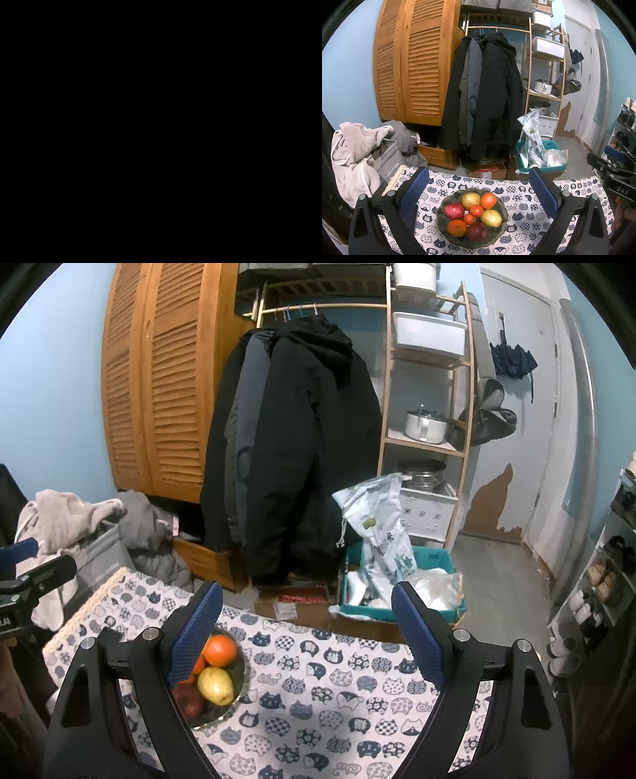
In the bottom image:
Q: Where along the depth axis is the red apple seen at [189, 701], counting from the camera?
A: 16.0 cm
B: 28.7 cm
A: B
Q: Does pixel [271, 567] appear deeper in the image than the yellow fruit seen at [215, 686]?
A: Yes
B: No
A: A
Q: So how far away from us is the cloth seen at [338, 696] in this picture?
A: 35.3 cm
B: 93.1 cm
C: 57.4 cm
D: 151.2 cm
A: A
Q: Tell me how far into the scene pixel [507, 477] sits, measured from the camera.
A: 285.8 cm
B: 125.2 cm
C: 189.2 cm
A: B
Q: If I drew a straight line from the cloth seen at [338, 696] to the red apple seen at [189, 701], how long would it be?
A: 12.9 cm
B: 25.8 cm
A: B
